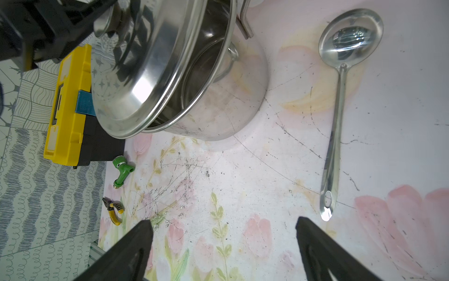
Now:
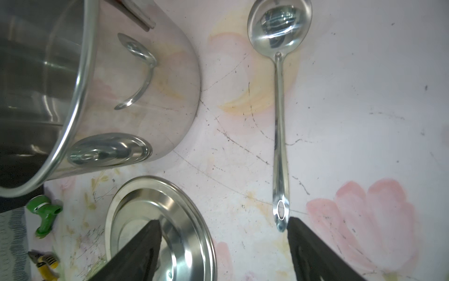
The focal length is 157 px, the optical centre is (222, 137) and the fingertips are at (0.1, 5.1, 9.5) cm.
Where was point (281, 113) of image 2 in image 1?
[339, 115]
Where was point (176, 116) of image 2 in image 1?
[241, 106]
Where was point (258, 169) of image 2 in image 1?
[309, 160]
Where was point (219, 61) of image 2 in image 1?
[286, 67]
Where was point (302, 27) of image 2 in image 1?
[371, 43]
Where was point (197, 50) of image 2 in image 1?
[268, 58]
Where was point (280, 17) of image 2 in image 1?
[351, 35]
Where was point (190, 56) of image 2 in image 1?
[263, 61]
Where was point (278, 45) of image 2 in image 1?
[345, 58]
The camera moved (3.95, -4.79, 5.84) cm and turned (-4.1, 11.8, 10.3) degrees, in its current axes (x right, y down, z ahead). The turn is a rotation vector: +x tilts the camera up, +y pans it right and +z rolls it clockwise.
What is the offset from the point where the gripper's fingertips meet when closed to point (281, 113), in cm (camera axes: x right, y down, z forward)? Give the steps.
In image 1: (339, 115)
Lens distortion: small
Without the rotation = (339, 115) rotated by (4.1, -11.8, -10.3) degrees = (290, 91)
Parallax in y = 91 − 113 = -22 px
Pixels from centre = 91 − 137 = -46 px
Depth = (focal length × move down − pixels from centre × move ahead) / parallax = (157 × (-4.79) − (-46) × 5.84) / (-22) = (-752.03 − (-268.64)) / (-22) = -483.39 / (-22) = 22.0 cm
Right of the camera ≈ 8.3 cm
Down from the camera ≈ -3.0 cm
From the fingertips = (right, down, depth) − fingertips = (8.3, -3.0, 22.0) − (0.1, 5.1, 9.5) = (8.2, -8.1, 12.5) cm
Between the fingers? no
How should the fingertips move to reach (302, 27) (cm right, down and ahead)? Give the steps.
In image 1: (371, 43)
Lens distortion: small
Without the rotation = (371, 43) rotated by (4.1, -11.8, -10.3) degrees = (307, 22)
Parallax in x = 307 − 302 = 5 px, too small to triangulate
Depth by eye ≈ 18.4 cm
Right of the camera ≈ 9.4 cm
Down from the camera ≈ -12.0 cm
From the fingertips = (right, down, depth) − fingertips = (9.4, -12.0, 18.4) − (0.1, 5.1, 9.5) = (9.3, -17.1, 8.9) cm
Between the fingers? no
